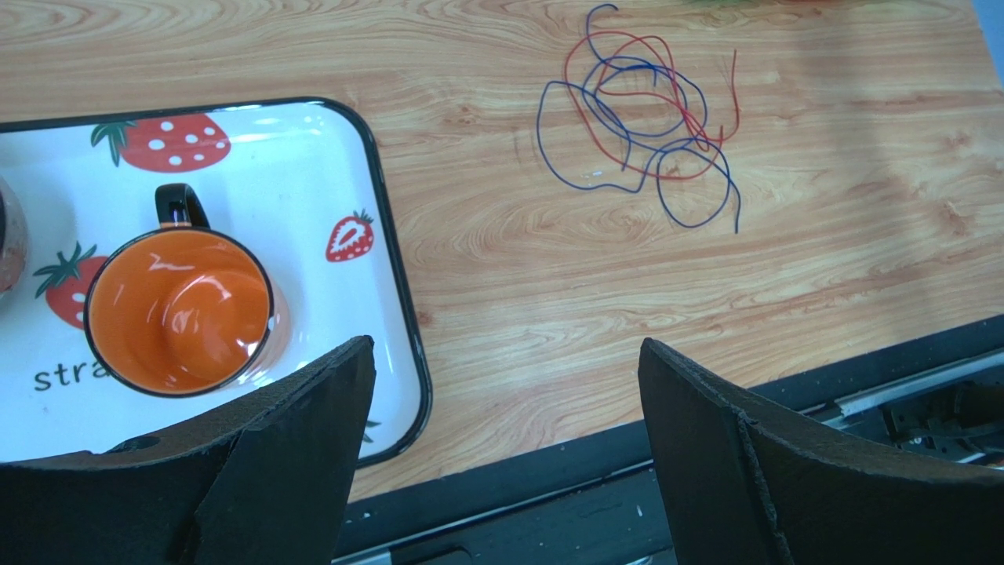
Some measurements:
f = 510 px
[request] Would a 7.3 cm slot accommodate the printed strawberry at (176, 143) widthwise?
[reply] yes
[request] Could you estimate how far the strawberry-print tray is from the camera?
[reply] approximately 36.9 cm
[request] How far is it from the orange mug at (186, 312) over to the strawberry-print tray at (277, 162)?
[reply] approximately 12.2 cm
